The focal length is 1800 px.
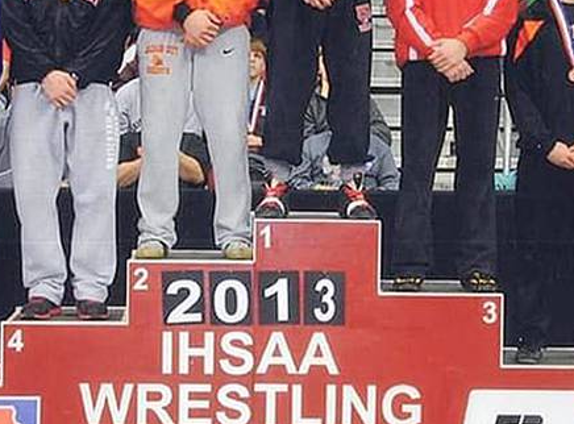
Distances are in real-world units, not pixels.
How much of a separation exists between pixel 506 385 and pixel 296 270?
3.06 ft

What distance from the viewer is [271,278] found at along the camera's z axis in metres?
7.01

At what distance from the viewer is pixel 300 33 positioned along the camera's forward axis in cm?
706

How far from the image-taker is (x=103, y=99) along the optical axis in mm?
7086

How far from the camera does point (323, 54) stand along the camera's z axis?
717cm

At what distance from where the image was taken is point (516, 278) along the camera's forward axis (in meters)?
7.86

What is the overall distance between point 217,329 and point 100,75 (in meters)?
1.09

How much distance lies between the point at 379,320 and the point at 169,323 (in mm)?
818

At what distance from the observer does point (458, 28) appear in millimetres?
7154

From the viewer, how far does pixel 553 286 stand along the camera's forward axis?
7408 mm

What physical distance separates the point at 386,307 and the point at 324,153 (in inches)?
47.5

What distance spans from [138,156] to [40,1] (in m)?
1.39

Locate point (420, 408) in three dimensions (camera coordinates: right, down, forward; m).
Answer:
(0.52, 0.76, 7.06)

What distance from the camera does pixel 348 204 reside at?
720cm

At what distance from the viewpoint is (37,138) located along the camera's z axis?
706 cm

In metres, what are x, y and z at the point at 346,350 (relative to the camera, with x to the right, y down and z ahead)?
(0.23, 0.54, 7.04)

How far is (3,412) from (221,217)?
44.9 inches

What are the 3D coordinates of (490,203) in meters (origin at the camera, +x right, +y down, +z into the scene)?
(0.82, -0.03, 7.25)
